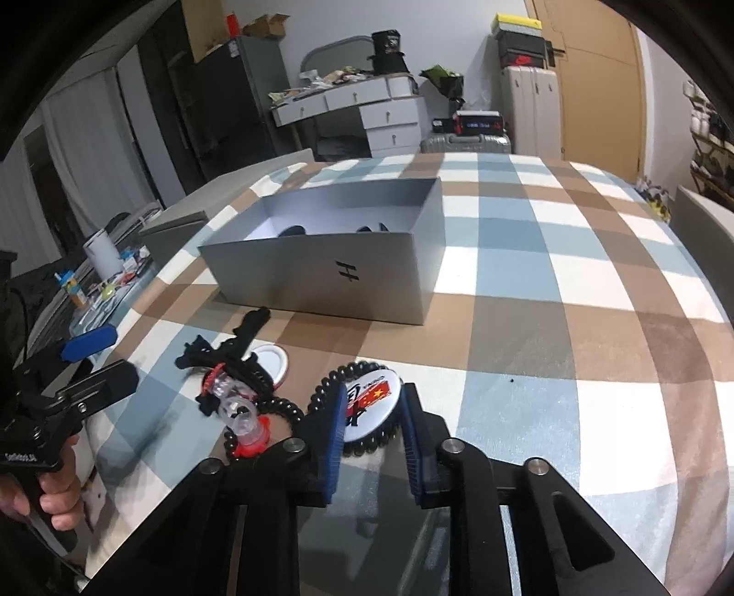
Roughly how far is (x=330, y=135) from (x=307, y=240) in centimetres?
223.8

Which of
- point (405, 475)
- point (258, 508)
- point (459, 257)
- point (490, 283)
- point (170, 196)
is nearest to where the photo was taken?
point (258, 508)

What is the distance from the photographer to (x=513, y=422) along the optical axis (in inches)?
4.59

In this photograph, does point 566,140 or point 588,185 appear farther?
point 566,140

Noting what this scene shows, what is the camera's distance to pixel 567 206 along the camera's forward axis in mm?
259

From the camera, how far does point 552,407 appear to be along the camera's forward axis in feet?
0.379

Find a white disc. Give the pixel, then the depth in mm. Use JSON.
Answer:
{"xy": [271, 358], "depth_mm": 175}

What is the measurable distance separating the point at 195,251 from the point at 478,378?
16.63 inches

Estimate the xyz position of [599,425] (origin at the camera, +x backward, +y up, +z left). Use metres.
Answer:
(-0.100, -0.053, -0.112)

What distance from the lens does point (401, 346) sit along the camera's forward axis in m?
0.166

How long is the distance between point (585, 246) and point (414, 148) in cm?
158.3

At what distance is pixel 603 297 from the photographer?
155mm

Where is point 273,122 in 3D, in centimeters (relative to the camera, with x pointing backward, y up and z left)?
(-155.9, 138.3, 71.3)

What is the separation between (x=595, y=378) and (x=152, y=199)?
3.633 meters

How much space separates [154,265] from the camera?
0.681 m

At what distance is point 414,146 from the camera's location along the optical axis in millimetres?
1458

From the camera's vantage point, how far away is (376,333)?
17.7 centimetres

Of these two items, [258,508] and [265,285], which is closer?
[258,508]
